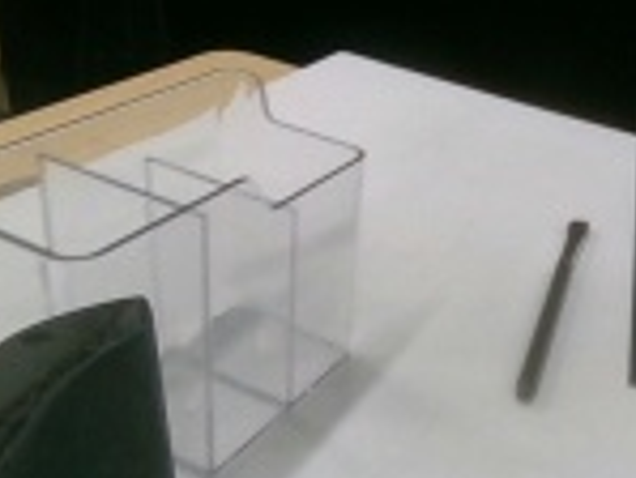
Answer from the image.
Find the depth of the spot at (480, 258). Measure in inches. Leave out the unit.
17.0

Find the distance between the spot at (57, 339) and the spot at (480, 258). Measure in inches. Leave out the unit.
14.4

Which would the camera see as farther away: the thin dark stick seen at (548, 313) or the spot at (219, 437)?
thin dark stick seen at (548, 313)

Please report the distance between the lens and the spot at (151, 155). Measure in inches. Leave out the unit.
12.7

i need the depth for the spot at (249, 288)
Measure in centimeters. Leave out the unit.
28.6

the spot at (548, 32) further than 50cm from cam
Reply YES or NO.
YES

